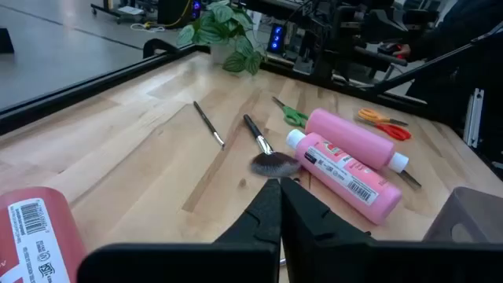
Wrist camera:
(1) If horizontal pixel positions are counted from the image's right edge, is the bottle at (371, 193)'s value larger or smaller than the gripper's?
Solution: Smaller.
(2) Between saying the bottle at (371, 193) is on the photo's right and saying it is on the photo's left, which is accurate, the first or the second?
Solution: The first.
